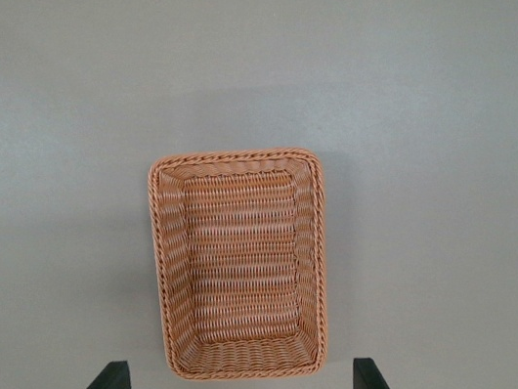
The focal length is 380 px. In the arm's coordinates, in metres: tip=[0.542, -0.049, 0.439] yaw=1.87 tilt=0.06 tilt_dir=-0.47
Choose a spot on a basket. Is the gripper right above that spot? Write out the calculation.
Basket: pixel (237, 216)
Spot straight below the gripper: (269, 222)
Offset right in the image ≈ -0.048 m
Offset up in the image ≈ 0.011 m
Image right, in the arm's axes = (cos(yaw), sin(yaw)) = (cos(1.87), sin(1.87)) = (-0.295, 0.956)
Image up, in the arm's axes = (-sin(yaw), cos(yaw)) = (-0.956, -0.295)
Move = offset right · image right + offset up · image up = -0.048 · (-0.295, 0.956) + 0.011 · (-0.956, -0.295) = (0.004, -0.049) m
Target = tip + move = (0.542, -0.049) + (0.004, -0.049) = (0.546, -0.098) m
Distance to move = √(0.004² + (-0.049)²) = 0.049 m
Lined up (within 0.02 m)? 0.049 ≥ 0.02, so no
